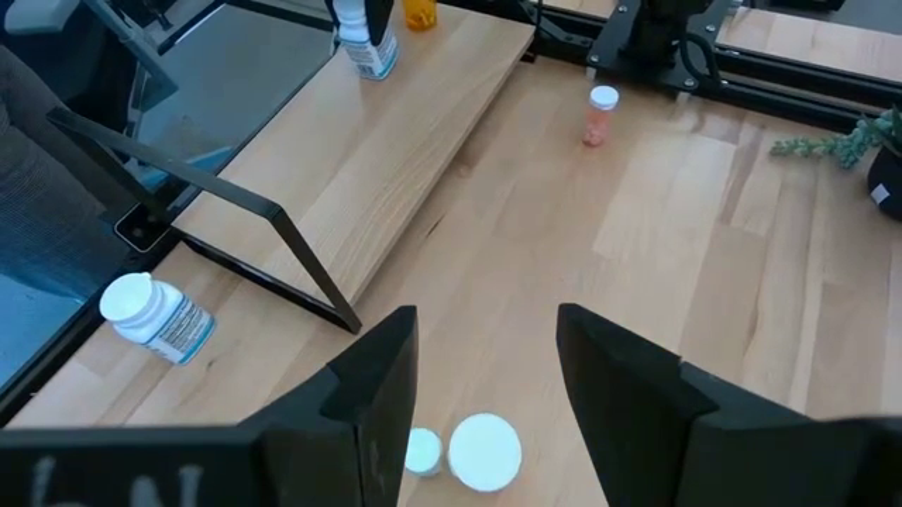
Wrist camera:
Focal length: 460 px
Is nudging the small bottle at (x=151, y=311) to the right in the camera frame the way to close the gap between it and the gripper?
yes
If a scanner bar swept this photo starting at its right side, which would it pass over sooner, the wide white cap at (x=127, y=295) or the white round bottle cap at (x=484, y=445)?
the white round bottle cap
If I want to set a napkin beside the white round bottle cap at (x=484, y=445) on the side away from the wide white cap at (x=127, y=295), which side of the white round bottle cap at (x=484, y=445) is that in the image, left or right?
right
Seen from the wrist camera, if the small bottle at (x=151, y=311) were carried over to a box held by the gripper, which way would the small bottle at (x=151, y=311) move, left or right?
right
